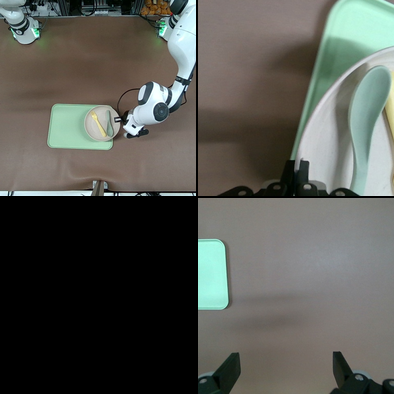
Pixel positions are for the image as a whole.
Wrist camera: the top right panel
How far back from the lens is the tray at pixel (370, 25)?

About 21.3 cm from the camera.

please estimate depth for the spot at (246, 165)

Maybe 22.5 cm.

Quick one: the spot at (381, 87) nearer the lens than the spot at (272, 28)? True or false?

true

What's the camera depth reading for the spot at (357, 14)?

20.5 cm from the camera.

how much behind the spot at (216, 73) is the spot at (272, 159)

Approximately 4.1 cm.

